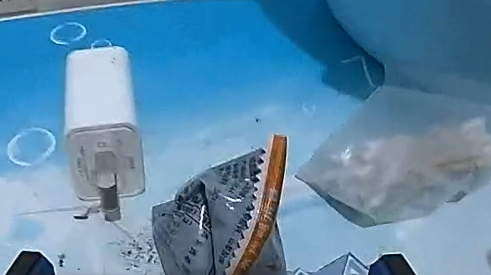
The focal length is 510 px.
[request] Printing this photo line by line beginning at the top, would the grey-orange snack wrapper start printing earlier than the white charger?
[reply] no
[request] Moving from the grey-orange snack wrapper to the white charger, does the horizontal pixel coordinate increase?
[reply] no
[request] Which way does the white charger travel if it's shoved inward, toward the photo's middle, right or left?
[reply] right
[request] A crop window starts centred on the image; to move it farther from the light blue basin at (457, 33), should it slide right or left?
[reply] left
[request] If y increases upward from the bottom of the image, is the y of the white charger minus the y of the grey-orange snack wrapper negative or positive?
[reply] positive
